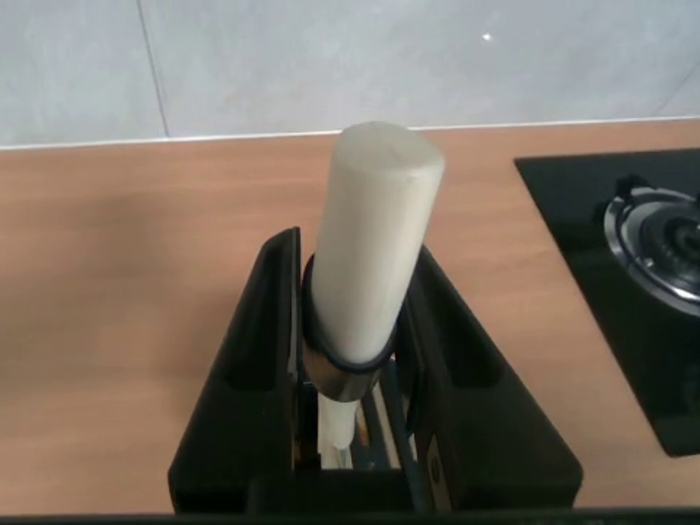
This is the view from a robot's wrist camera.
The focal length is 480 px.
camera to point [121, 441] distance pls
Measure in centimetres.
43.8 cm
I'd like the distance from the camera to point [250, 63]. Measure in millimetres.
570 mm
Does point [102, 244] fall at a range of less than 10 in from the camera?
no
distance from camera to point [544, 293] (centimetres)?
54.9 cm
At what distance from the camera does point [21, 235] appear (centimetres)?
53.6 cm
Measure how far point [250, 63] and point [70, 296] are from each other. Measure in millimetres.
349 mm
